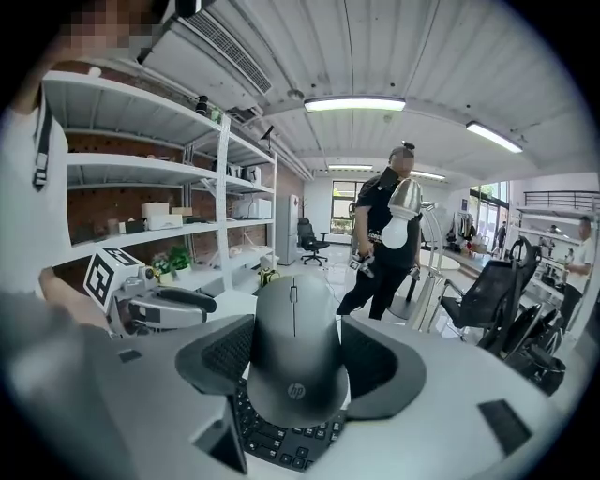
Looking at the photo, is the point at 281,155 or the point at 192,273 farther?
the point at 281,155

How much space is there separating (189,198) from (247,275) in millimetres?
1319

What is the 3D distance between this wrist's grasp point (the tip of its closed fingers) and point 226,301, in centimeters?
55.3

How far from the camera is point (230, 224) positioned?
124.3 cm

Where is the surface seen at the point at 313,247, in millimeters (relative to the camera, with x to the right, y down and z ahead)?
(335, 35, 3142)

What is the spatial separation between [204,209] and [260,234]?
4.565ft

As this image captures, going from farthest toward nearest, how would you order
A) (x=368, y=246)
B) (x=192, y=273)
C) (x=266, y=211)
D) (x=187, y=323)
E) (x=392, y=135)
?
(x=392, y=135)
(x=266, y=211)
(x=192, y=273)
(x=368, y=246)
(x=187, y=323)

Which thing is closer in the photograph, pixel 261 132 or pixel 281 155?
pixel 261 132

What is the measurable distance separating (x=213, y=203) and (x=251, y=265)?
1.341m

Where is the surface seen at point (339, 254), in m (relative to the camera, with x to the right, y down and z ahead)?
(1.198, 0.263, 4.015)

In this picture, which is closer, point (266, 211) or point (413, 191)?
point (413, 191)

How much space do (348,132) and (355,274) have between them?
2.934 metres

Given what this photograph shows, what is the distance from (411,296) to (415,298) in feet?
0.644

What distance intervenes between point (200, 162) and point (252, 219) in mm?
952

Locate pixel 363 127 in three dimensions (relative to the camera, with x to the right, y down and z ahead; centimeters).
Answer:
(124.9, -227.3, 213.1)

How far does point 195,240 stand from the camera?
1462 mm

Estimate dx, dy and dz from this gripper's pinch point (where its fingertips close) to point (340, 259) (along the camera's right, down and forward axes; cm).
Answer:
(111.0, 30.7, 350.2)

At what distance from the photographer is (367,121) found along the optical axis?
6.247ft

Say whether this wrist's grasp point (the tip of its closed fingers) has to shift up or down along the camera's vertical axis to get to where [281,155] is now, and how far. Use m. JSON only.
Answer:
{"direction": "up", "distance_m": 2.105}

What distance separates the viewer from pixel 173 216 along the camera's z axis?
71.1 cm

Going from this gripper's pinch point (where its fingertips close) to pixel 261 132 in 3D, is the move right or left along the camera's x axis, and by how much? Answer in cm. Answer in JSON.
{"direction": "left", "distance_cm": 62.9}

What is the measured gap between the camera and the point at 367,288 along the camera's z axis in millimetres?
1015

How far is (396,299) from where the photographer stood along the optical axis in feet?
5.733

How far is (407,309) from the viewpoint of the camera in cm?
150.1

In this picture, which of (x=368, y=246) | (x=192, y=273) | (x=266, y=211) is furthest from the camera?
(x=266, y=211)

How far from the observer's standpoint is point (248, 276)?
2059 mm

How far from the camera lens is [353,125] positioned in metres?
2.101
